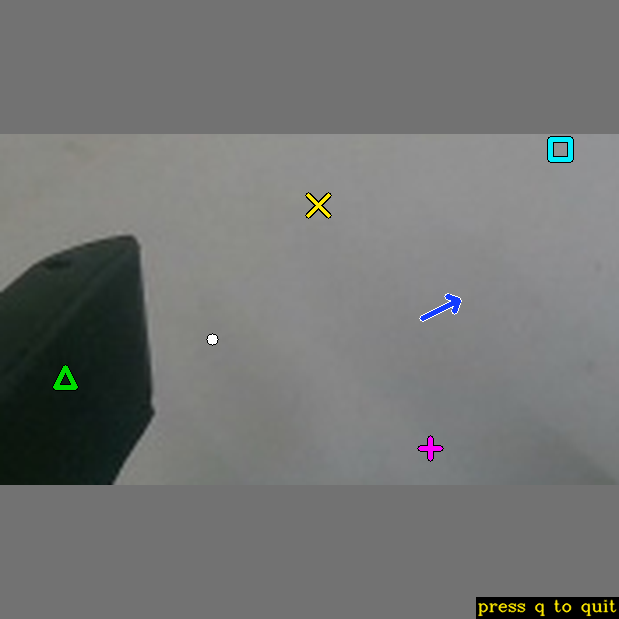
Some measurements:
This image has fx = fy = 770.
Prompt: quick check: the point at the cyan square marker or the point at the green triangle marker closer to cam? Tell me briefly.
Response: It's the point at the green triangle marker.

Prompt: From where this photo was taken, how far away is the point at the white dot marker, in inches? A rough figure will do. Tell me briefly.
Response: 6in from the camera.

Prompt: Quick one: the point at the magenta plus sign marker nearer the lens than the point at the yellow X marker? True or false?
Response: true

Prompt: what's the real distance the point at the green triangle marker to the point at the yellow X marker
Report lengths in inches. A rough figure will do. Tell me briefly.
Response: Somewhere around 4in.

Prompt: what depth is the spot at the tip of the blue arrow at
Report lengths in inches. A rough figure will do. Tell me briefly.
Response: Roughly 6in from the viewpoint.

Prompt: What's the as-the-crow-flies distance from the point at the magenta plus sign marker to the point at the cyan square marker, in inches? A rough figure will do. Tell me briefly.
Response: That's roughly 3in.

